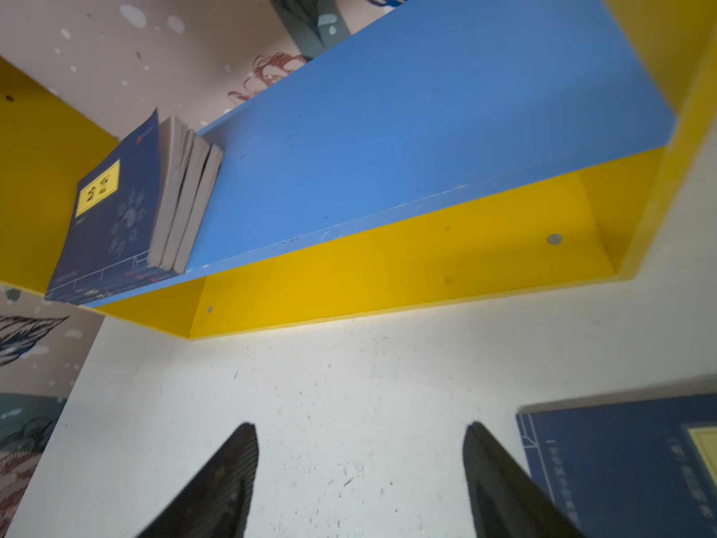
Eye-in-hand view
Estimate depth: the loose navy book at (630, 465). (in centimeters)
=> Roughly 17.6cm
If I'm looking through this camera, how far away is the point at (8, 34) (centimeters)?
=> Roughly 49.4cm
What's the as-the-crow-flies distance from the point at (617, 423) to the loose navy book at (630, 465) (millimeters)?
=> Roughly 21mm
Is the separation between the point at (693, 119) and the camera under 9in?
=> Yes
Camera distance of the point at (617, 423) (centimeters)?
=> Roughly 18.6cm
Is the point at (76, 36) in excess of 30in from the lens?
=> No
